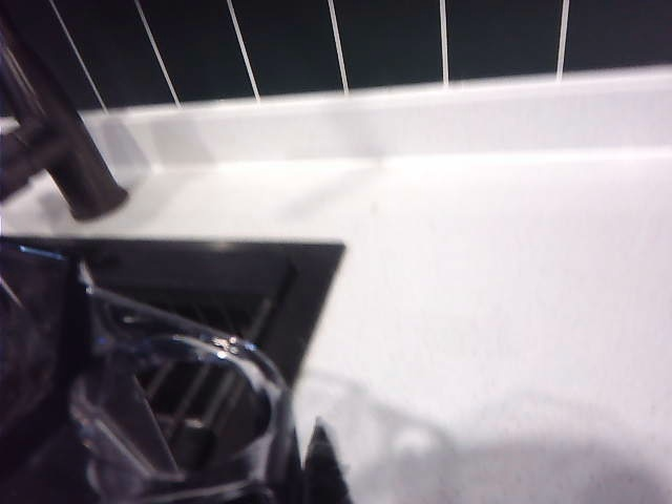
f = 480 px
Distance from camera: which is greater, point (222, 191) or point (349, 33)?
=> point (222, 191)
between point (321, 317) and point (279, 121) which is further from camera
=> point (279, 121)
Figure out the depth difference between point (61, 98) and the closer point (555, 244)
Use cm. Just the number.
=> 7.6
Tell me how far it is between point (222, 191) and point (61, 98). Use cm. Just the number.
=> 13.5
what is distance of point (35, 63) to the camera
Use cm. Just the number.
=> 34.2
